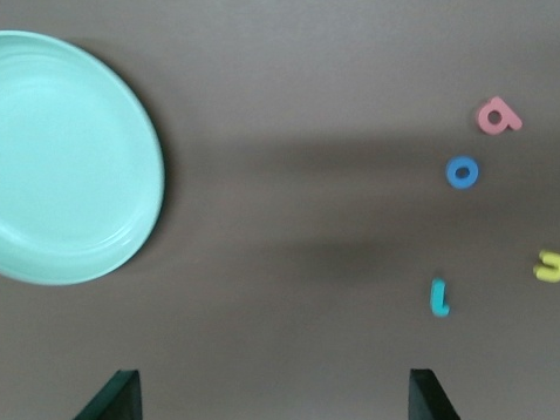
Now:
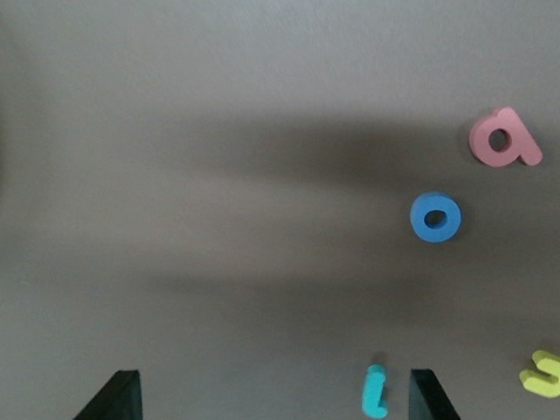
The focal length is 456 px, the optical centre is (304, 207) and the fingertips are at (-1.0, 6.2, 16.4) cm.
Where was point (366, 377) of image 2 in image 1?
[431, 288]
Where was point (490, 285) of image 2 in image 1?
[503, 211]
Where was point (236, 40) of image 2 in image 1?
[324, 82]
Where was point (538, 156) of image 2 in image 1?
[519, 123]
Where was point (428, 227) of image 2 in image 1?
[458, 179]
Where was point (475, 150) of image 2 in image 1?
[480, 126]
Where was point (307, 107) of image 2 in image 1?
[373, 116]
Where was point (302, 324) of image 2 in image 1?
[384, 258]
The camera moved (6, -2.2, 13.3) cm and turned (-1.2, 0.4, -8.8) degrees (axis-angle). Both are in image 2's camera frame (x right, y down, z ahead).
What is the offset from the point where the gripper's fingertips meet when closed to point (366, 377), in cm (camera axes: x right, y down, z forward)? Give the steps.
Same point in image 1: (431, 288)
Lens distortion: small
Corrected for the turn = (431, 288) rotated by (1.2, -0.4, 8.8) degrees = (414, 296)
Parallax in y = 296 - 377 = -81 px
Pixels from centre = 296 - 207 = 89 px
Depth = (focal length · move down - pixels from centre · move ahead) / parallax = (456 · (-2.2) - 89 · 13.3) / (-81) = (-1003.2 - 1183.7) / (-81) = -2186.9 / (-81) = 27.0 cm
Right of the camera = (x - centre x) · depth / focal length = (366 - 304) · 27.0 / 456 = 3.7 cm
Down from the camera = (y - centre y) · depth / focal length = (377 - 207) · 27.0 / 456 = 10.1 cm
Offset = (right, down, depth) - fingertips = (3.7, 10.1, 27.0) - (-1.0, 6.2, 16.4) = (4.7, 3.9, 10.6) cm
Between the fingers? no
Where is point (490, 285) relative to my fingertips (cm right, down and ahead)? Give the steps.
Same point in image 1: (503, 211)
Lens distortion: small
Corrected for the turn = (503, 211) rotated by (1.2, -0.4, 8.8) degrees = (497, 232)
Parallax in y = 232 - 285 = -53 px
Pixels from centre = 232 - 207 = 25 px
Depth = (focal length · move down - pixels from centre · move ahead) / parallax = (456 · (-2.2) - 25 · 13.3) / (-53) = (-1003.2 - 332.5) / (-53) = -1335.7 / (-53) = 25.2 cm
Right of the camera = (x - centre x) · depth / focal length = (490 - 304) · 25.2 / 456 = 10.3 cm
Down from the camera = (y - centre y) · depth / focal length = (285 - 207) · 25.2 / 456 = 4.3 cm
Offset = (right, down, depth) - fingertips = (10.3, 4.3, 25.2) - (-1.0, 6.2, 16.4) = (11.3, -1.9, 8.8) cm
Between the fingers? no
